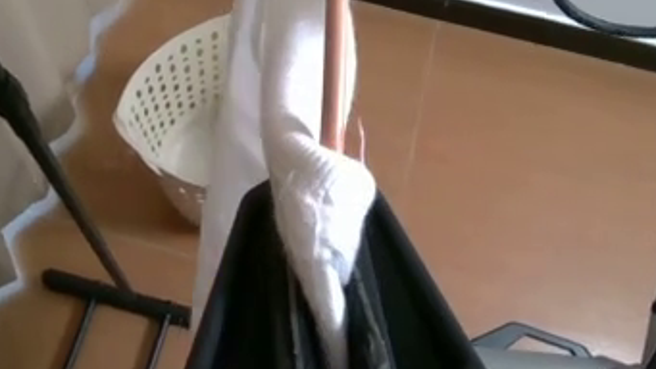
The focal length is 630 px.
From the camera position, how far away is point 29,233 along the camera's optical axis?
1334 mm

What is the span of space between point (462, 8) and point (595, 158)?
50.0cm

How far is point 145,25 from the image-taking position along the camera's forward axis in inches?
64.30

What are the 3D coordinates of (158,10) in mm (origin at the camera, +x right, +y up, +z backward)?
(-456, 467, -1657)

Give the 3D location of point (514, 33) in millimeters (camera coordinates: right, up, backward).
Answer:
(477, 391, -1698)

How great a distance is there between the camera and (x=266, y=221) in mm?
114

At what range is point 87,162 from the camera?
145.0cm

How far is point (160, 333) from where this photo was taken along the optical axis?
4.163 ft

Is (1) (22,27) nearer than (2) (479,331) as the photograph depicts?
Yes

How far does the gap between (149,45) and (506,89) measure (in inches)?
36.49

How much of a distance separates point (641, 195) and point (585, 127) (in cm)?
20.8

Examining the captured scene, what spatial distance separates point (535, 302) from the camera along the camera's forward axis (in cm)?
140.6

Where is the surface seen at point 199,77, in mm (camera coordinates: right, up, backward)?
(-278, 228, -1324)

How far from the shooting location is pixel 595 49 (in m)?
1.69

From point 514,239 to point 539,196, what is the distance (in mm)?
131

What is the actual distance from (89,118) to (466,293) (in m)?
0.99

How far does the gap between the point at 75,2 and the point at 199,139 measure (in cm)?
37.5

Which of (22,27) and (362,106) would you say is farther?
(362,106)

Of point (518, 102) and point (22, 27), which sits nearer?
point (22, 27)

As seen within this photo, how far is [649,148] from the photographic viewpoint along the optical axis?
1.60m

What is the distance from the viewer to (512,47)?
170.9cm
